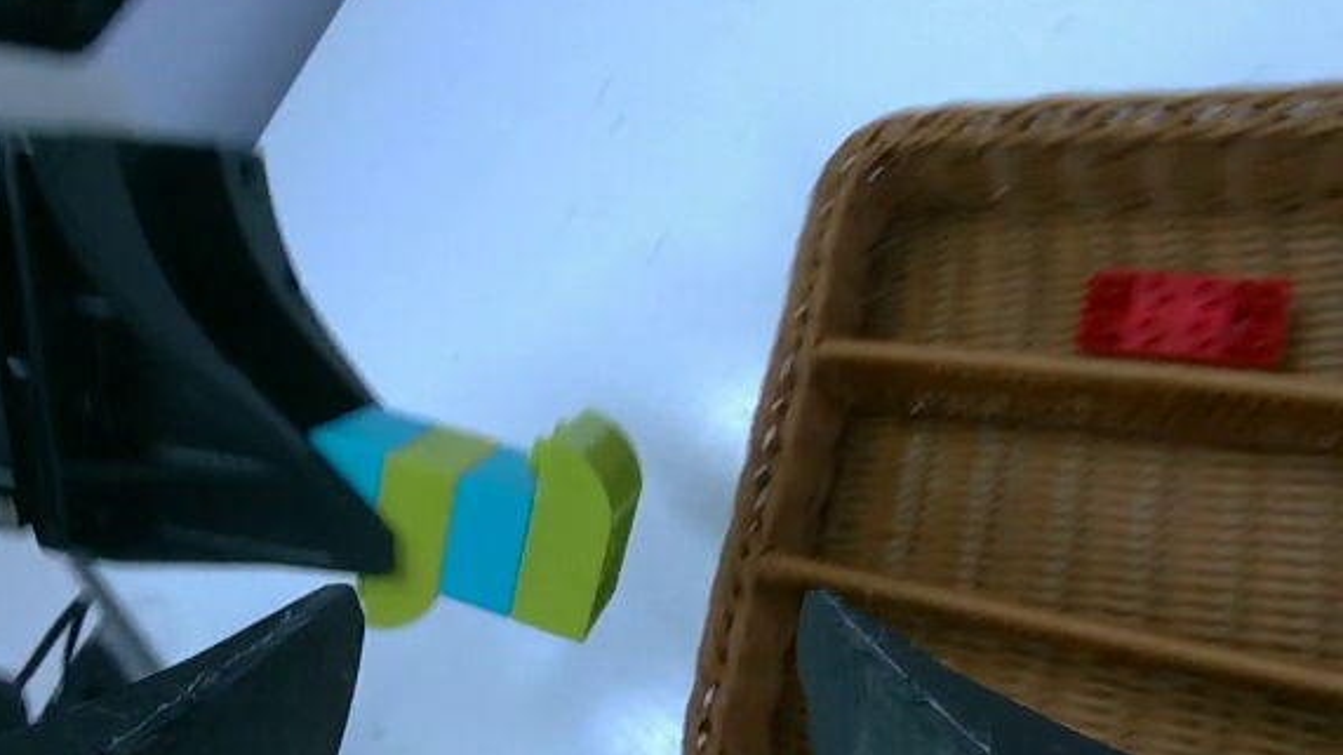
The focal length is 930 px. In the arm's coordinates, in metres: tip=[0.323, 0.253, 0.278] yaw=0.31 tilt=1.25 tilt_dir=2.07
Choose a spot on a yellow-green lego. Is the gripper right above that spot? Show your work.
Yellow-green lego: at (586, 471)
Going straight down, the gripper lands at: (919, 724)
Gap right in the image ~ -0.025 m
Gap up in the image ~ 0.042 m
Image right, in the arm's axes = (cos(yaw), sin(yaw)) = (cos(0.31), sin(0.31)) = (0.952, 0.305)
Image up, in the arm's axes = (-sin(yaw), cos(yaw)) = (-0.305, 0.952)
Move = gap right * image right + gap up * image up = -0.025 * (0.952, 0.305) + 0.042 * (-0.305, 0.952) = (-0.037, 0.032) m
New position = tip + move = (0.323, 0.253) + (-0.037, 0.032) = (0.286, 0.285) m
Distance to move = sqrt((-0.037)**2 + 0.032**2) = 0.049 m
Lined up (within 0.02 m)? 0.049 >= 0.02, so no
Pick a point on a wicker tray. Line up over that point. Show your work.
Wicker tray: at (1104, 537)
Going straight down, the gripper lands at: (919, 724)
Gap right in the image ~ 0.075 m
Gap up in the image ~ 0.065 m
Image right, in the arm's axes = (cos(yaw), sin(yaw)) = (cos(0.31), sin(0.31)) = (0.952, 0.305)
Image up, in the arm's axes = (-sin(yaw), cos(yaw)) = (-0.305, 0.952)
Move = gap right * image right + gap up * image up = 0.075 * (0.952, 0.305) + 0.065 * (-0.305, 0.952) = (0.052, 0.085) m
New position = tip + move = (0.323, 0.253) + (0.052, 0.085) = (0.375, 0.338) m
Distance to move = sqrt(0.052**2 + 0.085**2) = 0.100 m
Lined up already (within 0.02 m)? 0.100 >= 0.02, so no
